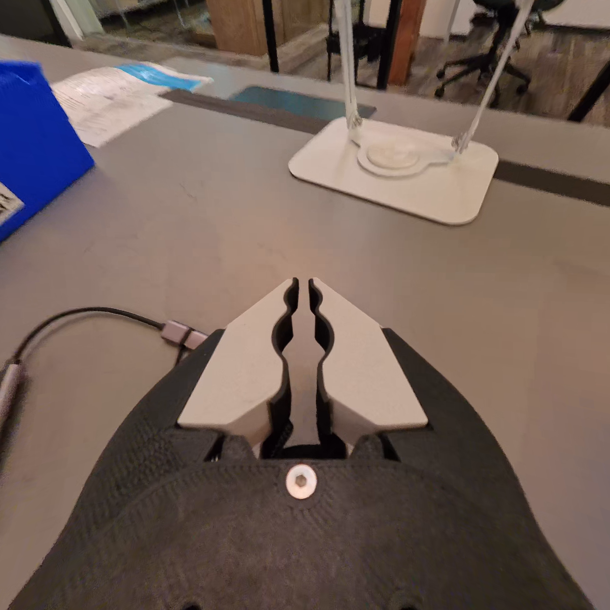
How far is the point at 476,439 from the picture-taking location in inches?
2.37

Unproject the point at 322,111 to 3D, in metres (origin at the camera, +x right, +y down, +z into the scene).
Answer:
(0.028, -0.312, 0.413)

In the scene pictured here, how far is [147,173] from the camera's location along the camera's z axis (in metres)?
0.337

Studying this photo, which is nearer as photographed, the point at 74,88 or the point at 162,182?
the point at 162,182

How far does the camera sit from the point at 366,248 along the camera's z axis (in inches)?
9.81

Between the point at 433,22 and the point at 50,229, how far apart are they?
413.8 centimetres

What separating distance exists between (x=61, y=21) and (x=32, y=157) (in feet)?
17.156

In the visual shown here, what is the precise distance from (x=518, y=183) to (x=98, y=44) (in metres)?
5.054

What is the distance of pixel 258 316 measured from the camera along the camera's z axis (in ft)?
0.335

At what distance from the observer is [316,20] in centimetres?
309.7

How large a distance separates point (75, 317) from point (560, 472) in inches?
14.31

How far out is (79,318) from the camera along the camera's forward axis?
22.0 centimetres

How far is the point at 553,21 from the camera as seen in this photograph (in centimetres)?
264.6

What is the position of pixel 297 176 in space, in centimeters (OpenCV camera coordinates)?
(-1.0, -15.8, 31.5)

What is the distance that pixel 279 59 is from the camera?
2.610 meters

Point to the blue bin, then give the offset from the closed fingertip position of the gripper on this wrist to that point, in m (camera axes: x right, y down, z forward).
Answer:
(36, 145), offset (-0.296, -0.162, 0.130)

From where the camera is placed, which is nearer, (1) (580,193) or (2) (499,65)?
(2) (499,65)

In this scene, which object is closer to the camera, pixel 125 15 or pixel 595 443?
pixel 595 443
